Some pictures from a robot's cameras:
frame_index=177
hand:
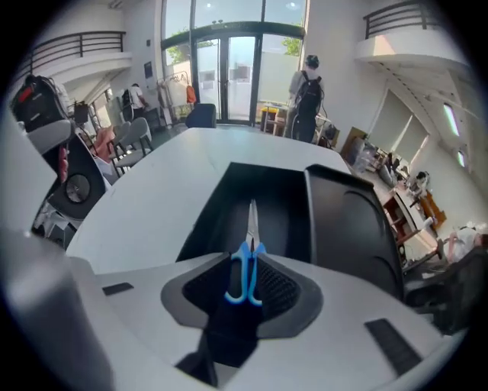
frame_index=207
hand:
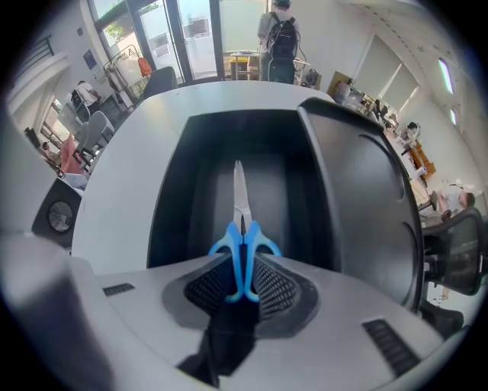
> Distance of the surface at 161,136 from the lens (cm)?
20 cm
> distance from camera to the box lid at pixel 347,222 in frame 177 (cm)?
11 cm
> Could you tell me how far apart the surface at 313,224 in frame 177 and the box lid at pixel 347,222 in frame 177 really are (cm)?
5 cm
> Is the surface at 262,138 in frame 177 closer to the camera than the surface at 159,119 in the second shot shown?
No
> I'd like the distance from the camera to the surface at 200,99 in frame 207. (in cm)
25 cm
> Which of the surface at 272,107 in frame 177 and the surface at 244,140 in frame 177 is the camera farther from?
The surface at 272,107 in frame 177
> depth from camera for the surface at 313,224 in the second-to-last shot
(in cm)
11 cm
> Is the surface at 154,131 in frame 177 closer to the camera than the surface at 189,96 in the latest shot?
No
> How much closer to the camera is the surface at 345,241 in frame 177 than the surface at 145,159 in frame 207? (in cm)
8 cm
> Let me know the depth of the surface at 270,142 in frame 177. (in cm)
41 cm
